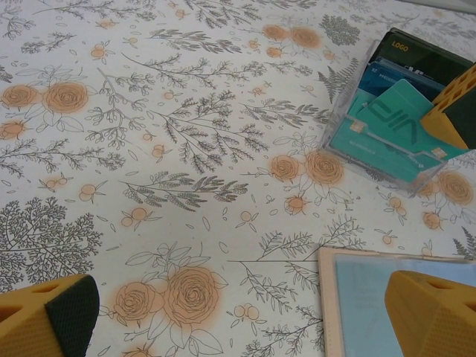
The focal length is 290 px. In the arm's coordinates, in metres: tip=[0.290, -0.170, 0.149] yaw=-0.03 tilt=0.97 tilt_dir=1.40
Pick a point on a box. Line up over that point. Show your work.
Box: at (387, 160)
Going straight down, the gripper lands at: (206, 319)
Error right in the image ≈ 0.167 m
Error up in the image ≈ 0.137 m
Image right, in the arm's axes = (cos(yaw), sin(yaw)) = (cos(-0.03), sin(-0.03)) = (1.000, -0.030)
Image up, in the arm's axes = (-sin(yaw), cos(yaw)) = (0.030, 1.000)
Move = error right × image right + error up × image up = 0.167 × (1.000, -0.030) + 0.137 × (0.030, 1.000) = (0.171, 0.132) m
New position = tip + move = (0.290, -0.170) + (0.171, 0.132) = (0.461, -0.038) m
Distance to move = √(0.171² + 0.132²) = 0.216 m
Already lined up (within 0.02 m)? 0.216 ≥ 0.02, so no
